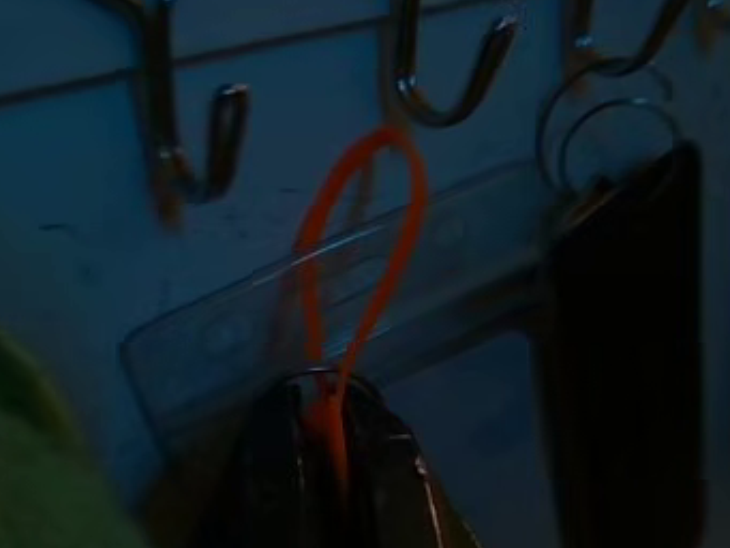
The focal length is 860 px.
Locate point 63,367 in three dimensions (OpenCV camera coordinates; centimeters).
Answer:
(-3.7, 1.1, 10.1)

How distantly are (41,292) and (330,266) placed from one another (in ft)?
0.146

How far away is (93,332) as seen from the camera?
0.104 m

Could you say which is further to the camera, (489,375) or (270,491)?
(489,375)

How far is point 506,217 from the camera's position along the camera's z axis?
151 millimetres

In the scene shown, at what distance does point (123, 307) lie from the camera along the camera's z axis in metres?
0.106

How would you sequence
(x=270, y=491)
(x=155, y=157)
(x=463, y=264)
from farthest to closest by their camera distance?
(x=463, y=264) → (x=155, y=157) → (x=270, y=491)

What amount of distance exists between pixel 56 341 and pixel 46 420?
15mm

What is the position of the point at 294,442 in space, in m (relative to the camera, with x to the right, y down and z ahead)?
(-0.007, 0.018, 0.090)

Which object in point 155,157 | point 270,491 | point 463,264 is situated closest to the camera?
point 270,491

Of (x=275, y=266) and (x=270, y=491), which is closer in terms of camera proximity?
(x=270, y=491)

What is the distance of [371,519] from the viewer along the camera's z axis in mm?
79

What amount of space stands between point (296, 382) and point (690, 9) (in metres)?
0.116

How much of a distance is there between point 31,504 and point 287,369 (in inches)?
2.48

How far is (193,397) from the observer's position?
11.6 centimetres

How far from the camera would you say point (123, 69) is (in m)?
0.099

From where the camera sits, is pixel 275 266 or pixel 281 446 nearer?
pixel 281 446

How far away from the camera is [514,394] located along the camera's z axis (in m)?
0.158

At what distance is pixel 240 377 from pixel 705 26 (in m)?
0.121

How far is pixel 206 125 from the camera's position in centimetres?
10.8

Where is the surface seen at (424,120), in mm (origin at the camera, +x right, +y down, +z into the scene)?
(9, -23, 134)

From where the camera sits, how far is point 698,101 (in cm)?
18.5
